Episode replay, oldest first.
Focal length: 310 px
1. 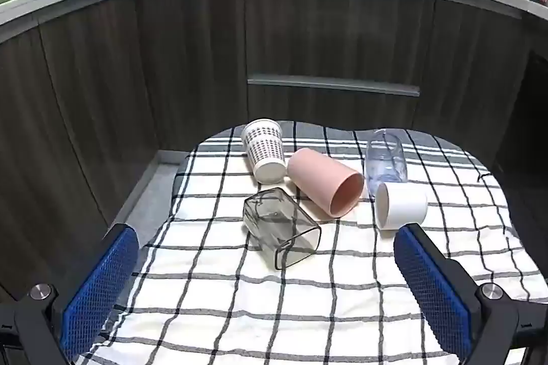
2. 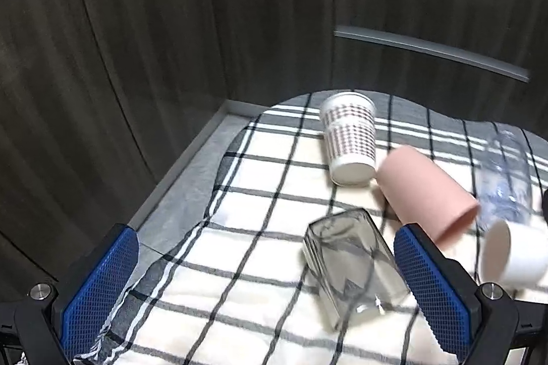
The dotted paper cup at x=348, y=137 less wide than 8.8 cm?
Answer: yes
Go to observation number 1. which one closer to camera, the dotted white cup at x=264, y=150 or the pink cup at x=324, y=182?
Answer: the pink cup
